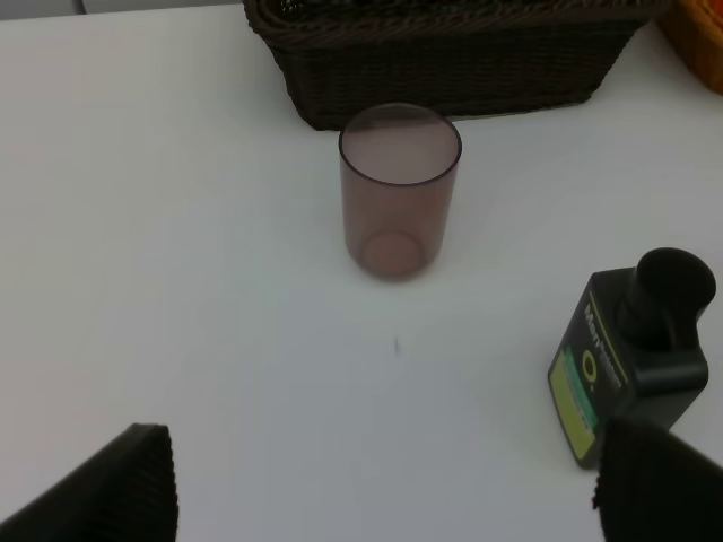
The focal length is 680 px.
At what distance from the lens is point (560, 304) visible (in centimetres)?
42.2

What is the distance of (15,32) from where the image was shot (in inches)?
23.33

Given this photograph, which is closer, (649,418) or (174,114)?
(649,418)

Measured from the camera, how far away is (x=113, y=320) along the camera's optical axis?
0.410 m

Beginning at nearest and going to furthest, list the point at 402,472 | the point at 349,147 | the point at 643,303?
the point at 643,303, the point at 402,472, the point at 349,147

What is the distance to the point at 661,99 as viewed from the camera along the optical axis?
54.6 cm

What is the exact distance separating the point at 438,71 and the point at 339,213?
122 millimetres

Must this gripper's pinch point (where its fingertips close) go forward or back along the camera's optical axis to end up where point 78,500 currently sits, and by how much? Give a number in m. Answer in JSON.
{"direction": "back", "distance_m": 0.032}

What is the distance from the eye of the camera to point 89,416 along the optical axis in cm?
37.2

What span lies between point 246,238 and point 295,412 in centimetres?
13.2

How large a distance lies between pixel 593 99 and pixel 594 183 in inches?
3.74

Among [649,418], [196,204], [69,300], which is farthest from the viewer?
[196,204]

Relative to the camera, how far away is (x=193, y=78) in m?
0.556

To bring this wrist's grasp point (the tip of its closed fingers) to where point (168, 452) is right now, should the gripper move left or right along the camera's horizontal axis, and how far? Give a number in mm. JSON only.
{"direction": "left", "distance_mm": 38}

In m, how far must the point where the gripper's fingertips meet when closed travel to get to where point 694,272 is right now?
0.196

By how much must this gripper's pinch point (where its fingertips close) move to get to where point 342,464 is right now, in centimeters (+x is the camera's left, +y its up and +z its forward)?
(1.6, -6.9, 23.3)

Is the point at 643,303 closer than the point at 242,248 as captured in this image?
Yes

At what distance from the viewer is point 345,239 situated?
1.441 feet

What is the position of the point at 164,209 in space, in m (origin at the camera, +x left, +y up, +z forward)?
(0.138, 0.044, 0.467)

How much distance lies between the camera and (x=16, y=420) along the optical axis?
0.370m

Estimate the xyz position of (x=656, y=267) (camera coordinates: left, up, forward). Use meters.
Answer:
(-0.115, 0.003, 0.274)

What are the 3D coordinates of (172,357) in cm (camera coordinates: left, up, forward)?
(11.2, -4.8, 39.6)

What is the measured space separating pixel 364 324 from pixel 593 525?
16.3 cm

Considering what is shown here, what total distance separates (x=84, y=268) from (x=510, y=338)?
267 millimetres

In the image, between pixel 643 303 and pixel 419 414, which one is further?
pixel 419 414

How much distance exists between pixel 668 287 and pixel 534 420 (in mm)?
131

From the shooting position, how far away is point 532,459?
360 mm
